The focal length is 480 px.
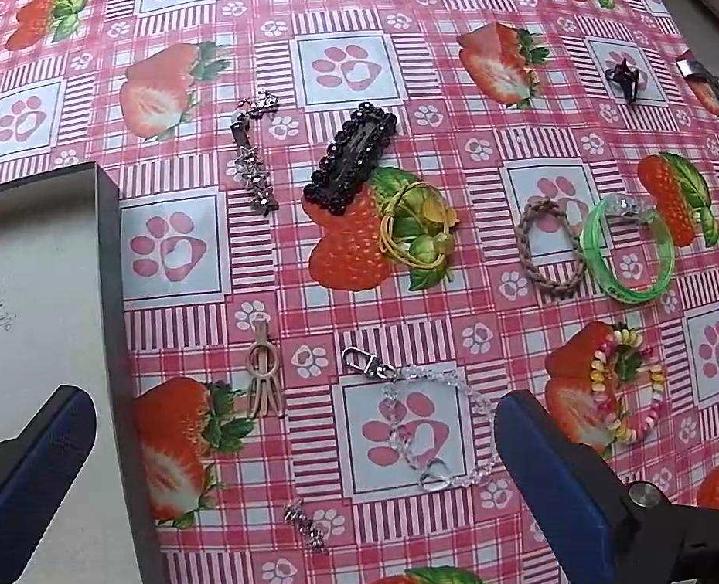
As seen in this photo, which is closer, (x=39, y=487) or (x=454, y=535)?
(x=39, y=487)

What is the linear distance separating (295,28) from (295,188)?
0.460 ft

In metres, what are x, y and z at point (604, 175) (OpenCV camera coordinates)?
(0.186, -0.082, 0.317)

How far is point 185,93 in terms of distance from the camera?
302mm

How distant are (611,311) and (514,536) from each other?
0.16 meters

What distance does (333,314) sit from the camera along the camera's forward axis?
0.28 m

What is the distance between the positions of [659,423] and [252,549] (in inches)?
10.86

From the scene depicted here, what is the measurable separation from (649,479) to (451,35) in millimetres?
360

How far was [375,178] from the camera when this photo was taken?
298 mm

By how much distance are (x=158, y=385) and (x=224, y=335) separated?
50 millimetres

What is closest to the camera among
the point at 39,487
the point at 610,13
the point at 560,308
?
the point at 39,487

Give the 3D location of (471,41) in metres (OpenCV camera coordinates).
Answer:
(0.096, -0.196, 0.336)

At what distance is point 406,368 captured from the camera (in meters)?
0.27

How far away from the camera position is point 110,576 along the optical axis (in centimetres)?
22.1

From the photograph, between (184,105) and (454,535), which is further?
(184,105)

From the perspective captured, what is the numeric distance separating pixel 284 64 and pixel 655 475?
15.54 inches

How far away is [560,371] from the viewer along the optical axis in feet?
0.92

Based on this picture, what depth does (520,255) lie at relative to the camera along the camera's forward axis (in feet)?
0.96

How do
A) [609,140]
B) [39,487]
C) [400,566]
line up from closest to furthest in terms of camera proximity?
[39,487] < [400,566] < [609,140]

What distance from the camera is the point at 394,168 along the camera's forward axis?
301mm

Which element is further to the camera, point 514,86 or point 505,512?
point 514,86

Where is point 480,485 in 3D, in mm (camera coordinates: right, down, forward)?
(73, 113, 259)

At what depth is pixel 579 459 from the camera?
9.0 centimetres
